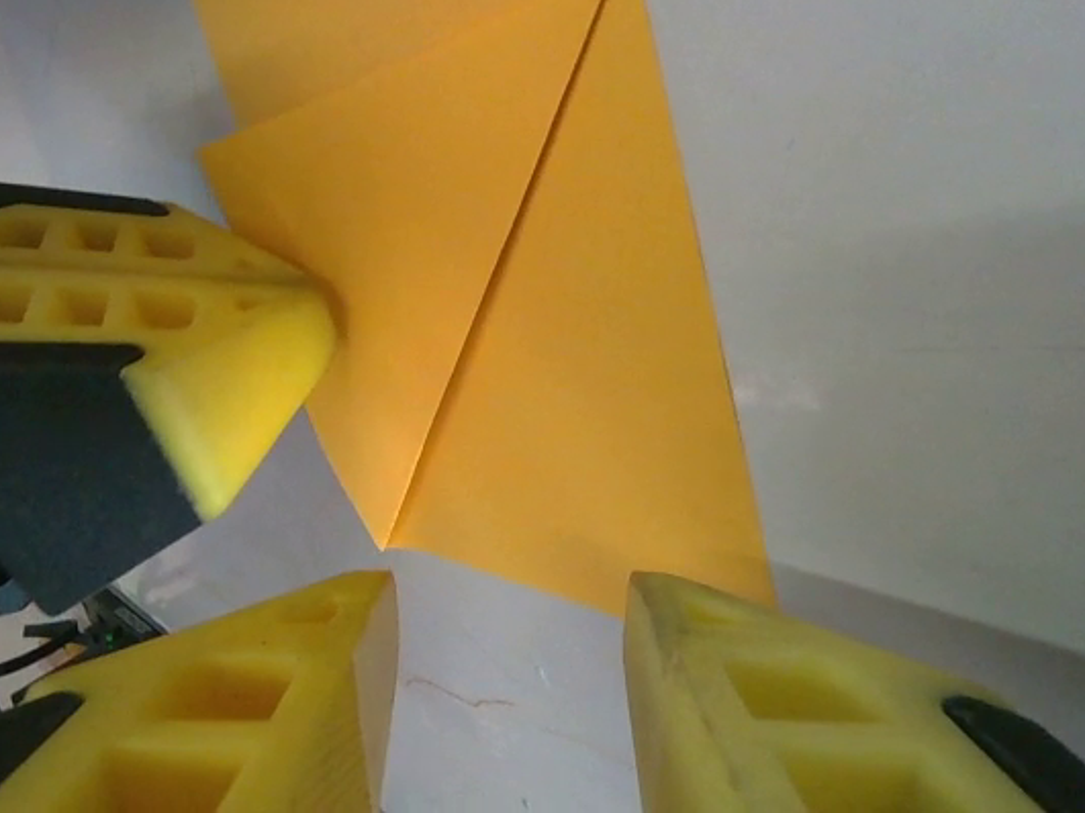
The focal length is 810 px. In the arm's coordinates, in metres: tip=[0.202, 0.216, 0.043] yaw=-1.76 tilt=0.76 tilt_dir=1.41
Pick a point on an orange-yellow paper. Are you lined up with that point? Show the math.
Orange-yellow paper: at (419, 7)
Where the gripper would land if lowered vertically: (673, 478)
Offset right in the image ≈ -0.050 m
Offset up in the image ≈ 0.060 m
Image right, in the arm's axes = (cos(yaw), sin(yaw)) = (cos(-1.76), sin(-1.76)) = (-0.188, -0.982)
Image up, in the arm's axes = (-sin(yaw), cos(yaw)) = (0.982, -0.188)
Move = offset right · image right + offset up · image up = -0.050 · (-0.188, -0.982) + 0.060 · (0.982, -0.188) = (0.068, 0.038) m
Goal = tip + move = (0.202, 0.216) + (0.068, 0.038) = (0.270, 0.254) m
Length of the move = √(0.068² + 0.038²) = 0.078 m
Lined up (within 0.02 m)? 0.078 ≥ 0.02, so no
